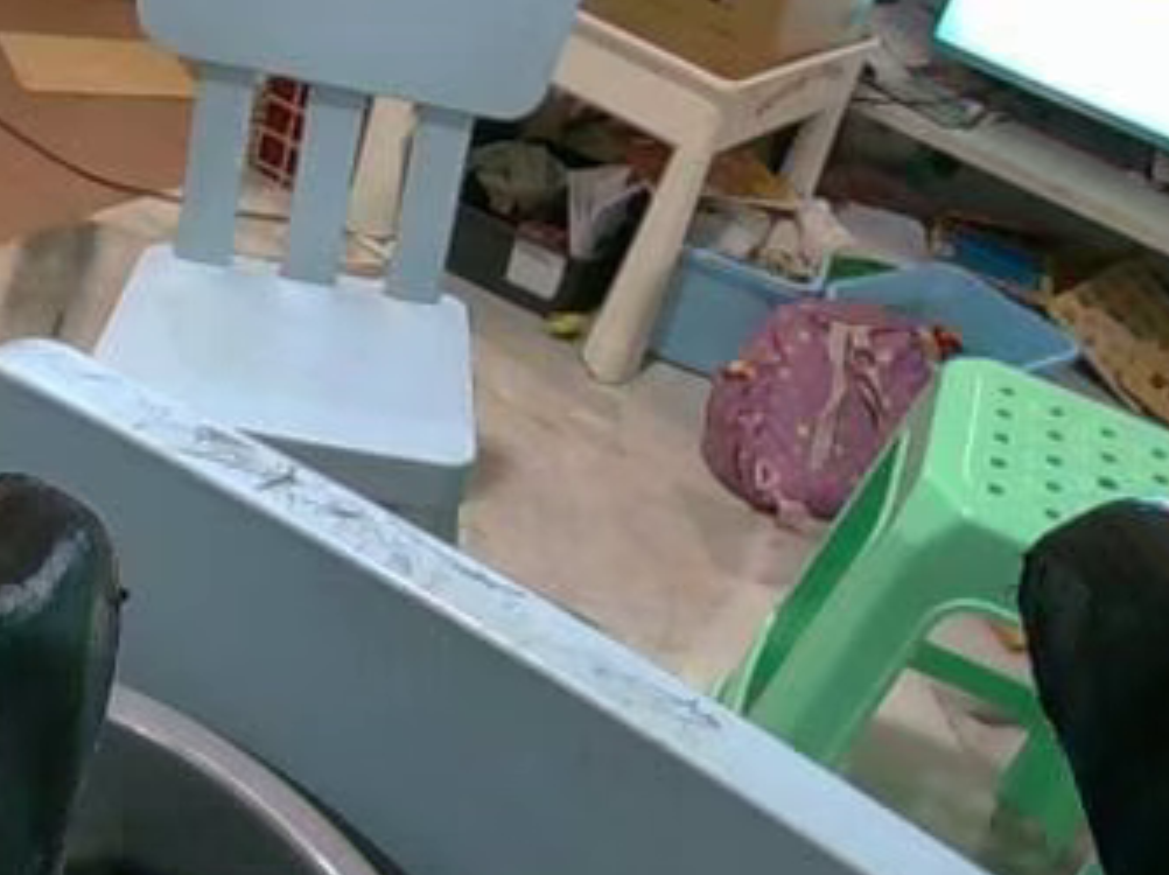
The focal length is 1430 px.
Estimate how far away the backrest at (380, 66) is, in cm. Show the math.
True size ≈ 32.2 cm
Edge pixels: (146, 23), (542, 97)
Size in pixels = √((542 - 146)² + (97 - 23)²) = 403 px
Distance from the camera = focal length × true size / size in pixels = 1430 × 32.2 / 403 = 114.3 cm
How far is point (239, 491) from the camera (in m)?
0.382
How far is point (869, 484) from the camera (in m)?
1.153
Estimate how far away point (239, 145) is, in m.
1.180
